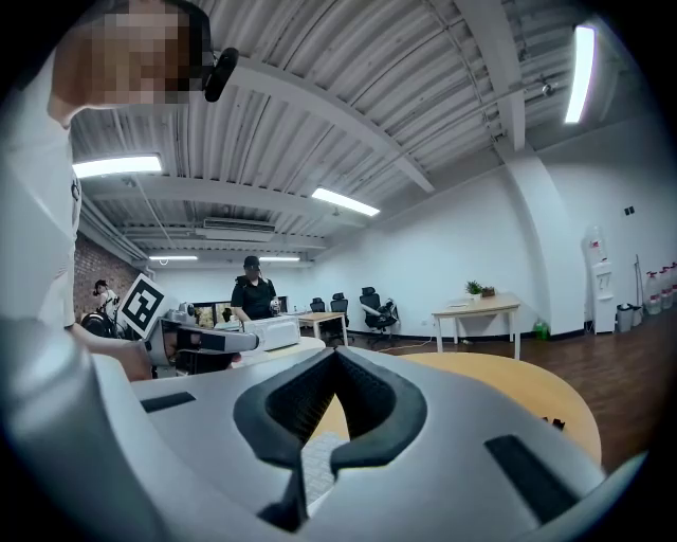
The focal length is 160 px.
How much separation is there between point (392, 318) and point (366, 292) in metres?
0.795

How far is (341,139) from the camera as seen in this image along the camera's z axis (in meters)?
1.661

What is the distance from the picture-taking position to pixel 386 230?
11.053 feet

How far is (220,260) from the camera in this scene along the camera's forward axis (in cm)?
425.2

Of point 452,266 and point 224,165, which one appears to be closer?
point 224,165

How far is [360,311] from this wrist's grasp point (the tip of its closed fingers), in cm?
405.4

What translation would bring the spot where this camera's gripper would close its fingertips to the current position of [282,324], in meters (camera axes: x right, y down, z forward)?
(-0.459, 0.435, 1.217)

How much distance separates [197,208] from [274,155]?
74.61 inches

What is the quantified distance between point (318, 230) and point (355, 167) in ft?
7.923

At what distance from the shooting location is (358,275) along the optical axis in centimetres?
404.7

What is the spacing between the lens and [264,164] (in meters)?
1.856

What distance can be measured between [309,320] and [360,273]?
5.670ft

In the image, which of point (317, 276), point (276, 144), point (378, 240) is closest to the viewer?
point (276, 144)

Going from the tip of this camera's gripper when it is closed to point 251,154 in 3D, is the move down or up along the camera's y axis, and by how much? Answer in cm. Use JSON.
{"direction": "up", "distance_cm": 150.6}

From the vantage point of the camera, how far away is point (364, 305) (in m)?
3.095

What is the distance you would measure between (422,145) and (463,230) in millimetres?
1460

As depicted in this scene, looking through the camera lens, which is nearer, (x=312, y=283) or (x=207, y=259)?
(x=207, y=259)

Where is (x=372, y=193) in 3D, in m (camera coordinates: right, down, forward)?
(0.729, -1.505, 2.972)

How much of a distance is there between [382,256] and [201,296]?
5261mm

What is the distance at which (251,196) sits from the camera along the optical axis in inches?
86.36

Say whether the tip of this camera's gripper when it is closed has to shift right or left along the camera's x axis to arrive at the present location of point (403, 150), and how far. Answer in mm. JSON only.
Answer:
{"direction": "right", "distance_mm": 933}

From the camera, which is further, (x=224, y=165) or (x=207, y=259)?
(x=207, y=259)

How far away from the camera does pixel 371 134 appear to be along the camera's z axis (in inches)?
54.36

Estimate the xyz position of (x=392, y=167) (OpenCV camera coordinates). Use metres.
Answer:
(0.923, -1.644, 2.275)

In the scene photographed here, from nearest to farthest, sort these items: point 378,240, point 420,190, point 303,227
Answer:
1. point 420,190
2. point 378,240
3. point 303,227

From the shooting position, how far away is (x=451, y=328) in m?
2.296

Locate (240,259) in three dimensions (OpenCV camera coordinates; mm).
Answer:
(-2994, -279, 4587)
